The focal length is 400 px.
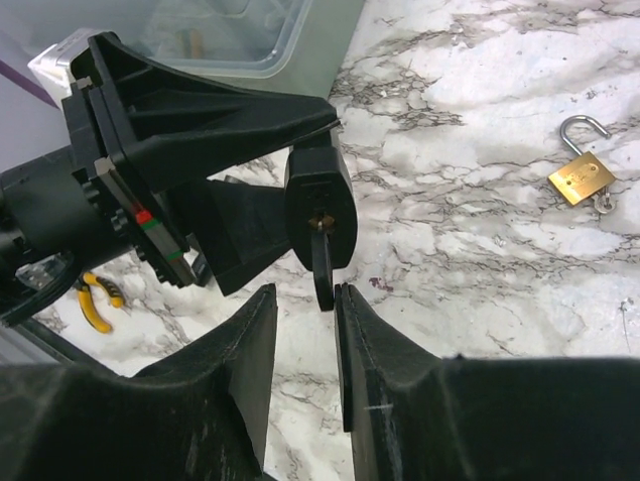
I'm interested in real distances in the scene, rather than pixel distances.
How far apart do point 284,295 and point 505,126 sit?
0.266 m

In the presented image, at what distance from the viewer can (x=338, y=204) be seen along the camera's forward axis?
157 mm

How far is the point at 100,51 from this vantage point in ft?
0.589

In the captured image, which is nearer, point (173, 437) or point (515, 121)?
point (173, 437)

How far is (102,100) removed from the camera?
15.3 cm

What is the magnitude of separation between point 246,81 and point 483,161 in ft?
0.745

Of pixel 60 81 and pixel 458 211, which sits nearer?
pixel 60 81

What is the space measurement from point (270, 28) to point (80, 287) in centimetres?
42.2

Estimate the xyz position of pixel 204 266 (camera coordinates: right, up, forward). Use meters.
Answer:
(-0.128, -0.029, 0.437)

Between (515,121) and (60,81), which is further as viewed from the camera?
(515,121)

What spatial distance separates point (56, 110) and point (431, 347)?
25.86 inches

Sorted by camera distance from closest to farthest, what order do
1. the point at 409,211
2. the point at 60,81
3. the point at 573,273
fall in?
the point at 60,81 → the point at 573,273 → the point at 409,211

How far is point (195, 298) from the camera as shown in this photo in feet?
1.508

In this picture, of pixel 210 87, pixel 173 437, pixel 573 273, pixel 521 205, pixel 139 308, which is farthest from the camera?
pixel 139 308

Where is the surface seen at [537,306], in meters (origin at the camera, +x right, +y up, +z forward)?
(0.175, -0.053, 0.313)

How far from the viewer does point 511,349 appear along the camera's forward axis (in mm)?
314

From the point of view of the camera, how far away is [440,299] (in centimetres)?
34.6

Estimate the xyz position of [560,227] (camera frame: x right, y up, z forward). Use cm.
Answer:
(19.7, 1.1, 31.8)

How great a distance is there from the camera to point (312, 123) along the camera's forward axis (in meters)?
0.160

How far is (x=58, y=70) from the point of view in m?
0.211

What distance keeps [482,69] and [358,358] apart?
379 mm

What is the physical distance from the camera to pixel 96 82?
0.661ft

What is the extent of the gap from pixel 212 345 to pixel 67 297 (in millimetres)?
577
